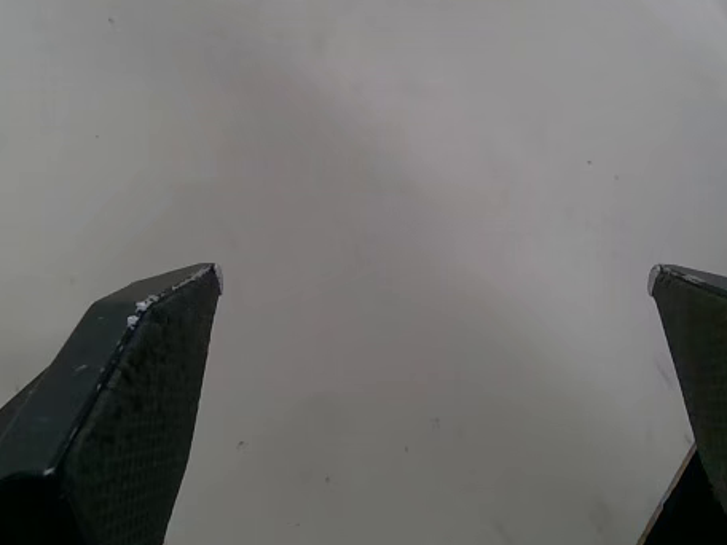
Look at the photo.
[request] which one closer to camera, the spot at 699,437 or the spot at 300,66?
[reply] spot at 699,437
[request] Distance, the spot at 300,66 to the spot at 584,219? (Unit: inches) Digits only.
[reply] 4.0
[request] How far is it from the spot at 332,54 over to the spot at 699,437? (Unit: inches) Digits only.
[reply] 5.2
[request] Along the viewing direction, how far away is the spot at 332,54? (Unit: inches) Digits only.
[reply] 6.8
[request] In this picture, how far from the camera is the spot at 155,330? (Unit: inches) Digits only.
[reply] 2.9
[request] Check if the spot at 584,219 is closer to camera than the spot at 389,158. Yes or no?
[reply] No.
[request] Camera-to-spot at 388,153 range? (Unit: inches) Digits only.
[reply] 6.8
